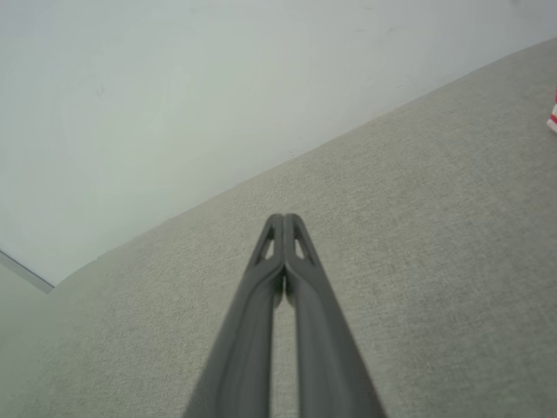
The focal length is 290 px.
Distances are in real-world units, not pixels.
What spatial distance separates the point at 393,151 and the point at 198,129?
429 mm

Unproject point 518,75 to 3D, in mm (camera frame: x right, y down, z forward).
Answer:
(267, -149, 300)

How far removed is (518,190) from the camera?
19.4 centimetres

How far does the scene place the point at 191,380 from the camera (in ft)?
0.72

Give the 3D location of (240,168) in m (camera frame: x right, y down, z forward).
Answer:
(-0.087, -0.093, 0.645)

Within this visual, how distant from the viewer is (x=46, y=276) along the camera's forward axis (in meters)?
0.96

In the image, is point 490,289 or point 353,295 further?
point 353,295

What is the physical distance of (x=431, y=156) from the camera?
10.54 inches

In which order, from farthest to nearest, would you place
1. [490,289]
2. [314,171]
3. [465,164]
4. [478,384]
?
1. [314,171]
2. [465,164]
3. [490,289]
4. [478,384]

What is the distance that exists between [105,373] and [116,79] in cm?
52.0

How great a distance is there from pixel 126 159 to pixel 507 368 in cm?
72.5

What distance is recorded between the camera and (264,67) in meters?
0.52

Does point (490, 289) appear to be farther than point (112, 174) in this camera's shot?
No

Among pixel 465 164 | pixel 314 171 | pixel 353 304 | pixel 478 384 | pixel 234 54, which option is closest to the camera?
pixel 478 384

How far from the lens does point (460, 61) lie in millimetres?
492

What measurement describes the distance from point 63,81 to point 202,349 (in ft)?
2.03

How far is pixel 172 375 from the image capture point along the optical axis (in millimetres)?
233

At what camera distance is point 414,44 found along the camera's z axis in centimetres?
48.2

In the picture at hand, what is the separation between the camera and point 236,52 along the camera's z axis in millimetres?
509

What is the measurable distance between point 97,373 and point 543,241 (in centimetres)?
39.6

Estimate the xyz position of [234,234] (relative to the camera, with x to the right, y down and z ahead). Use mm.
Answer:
(-54, 31, 347)

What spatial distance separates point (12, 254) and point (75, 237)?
0.29 meters

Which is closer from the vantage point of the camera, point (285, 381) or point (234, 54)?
point (285, 381)
